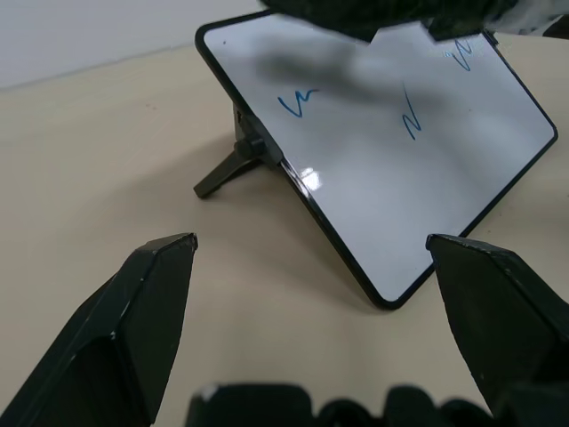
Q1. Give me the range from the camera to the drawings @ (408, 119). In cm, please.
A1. 25

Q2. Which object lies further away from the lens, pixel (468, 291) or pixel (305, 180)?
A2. pixel (305, 180)

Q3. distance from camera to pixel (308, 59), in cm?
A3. 23

